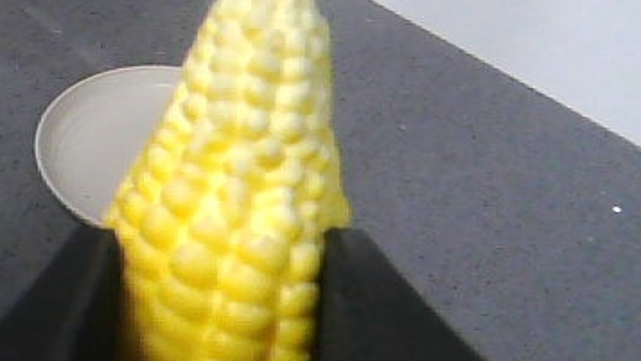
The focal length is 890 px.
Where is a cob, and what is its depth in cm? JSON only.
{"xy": [228, 200], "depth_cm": 10.4}
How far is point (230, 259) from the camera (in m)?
0.103
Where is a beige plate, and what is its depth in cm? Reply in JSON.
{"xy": [92, 132], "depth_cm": 74.9}
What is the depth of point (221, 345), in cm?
9.5
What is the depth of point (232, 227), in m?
0.103
